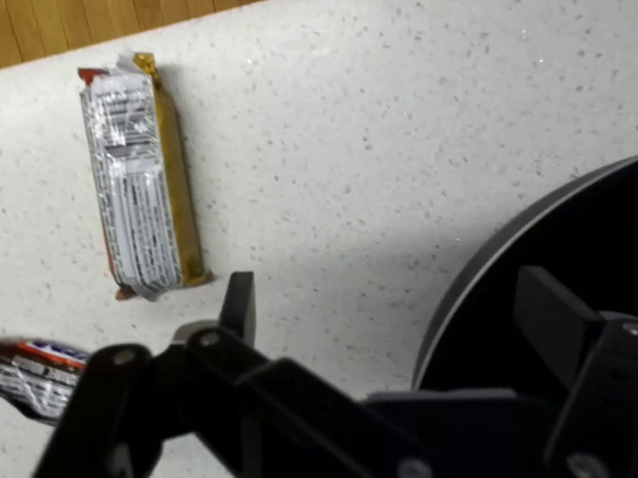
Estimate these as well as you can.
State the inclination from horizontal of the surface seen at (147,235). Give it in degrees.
6

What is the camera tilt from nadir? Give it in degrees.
11

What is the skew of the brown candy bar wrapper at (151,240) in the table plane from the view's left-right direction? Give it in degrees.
85

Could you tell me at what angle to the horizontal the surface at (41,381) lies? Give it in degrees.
40

